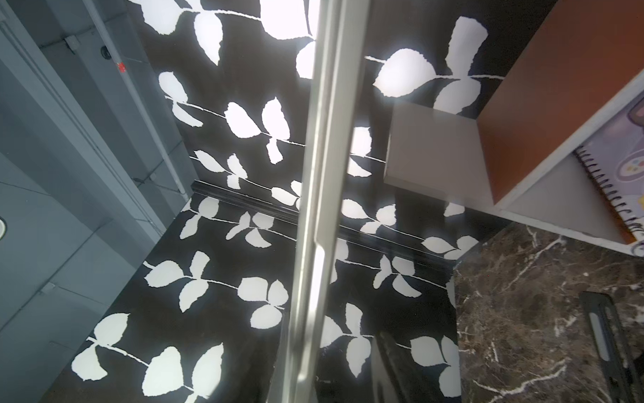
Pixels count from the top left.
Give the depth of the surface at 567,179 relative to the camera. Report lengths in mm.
280
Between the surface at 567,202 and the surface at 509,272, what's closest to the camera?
surface at 567,202
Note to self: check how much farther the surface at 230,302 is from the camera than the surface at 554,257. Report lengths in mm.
227
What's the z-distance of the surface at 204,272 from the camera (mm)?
707
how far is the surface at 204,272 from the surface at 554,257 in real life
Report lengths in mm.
831
